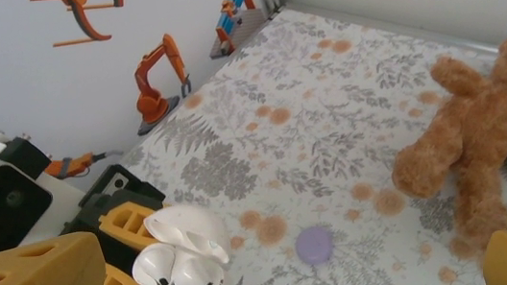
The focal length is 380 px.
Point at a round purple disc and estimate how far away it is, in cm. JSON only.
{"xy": [313, 244], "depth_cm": 49.9}
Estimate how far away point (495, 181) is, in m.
0.447
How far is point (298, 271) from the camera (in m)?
0.500
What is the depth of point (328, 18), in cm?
85.3
